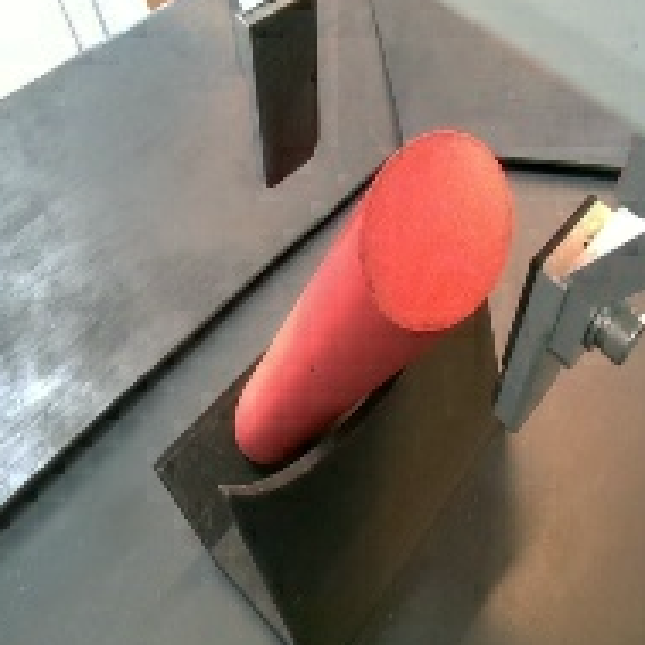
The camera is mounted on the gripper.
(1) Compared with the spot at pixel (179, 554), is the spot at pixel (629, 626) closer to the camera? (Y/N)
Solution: Y
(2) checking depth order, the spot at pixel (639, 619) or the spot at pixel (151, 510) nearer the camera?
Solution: the spot at pixel (639, 619)
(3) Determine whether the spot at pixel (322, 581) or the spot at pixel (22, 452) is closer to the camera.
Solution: the spot at pixel (322, 581)
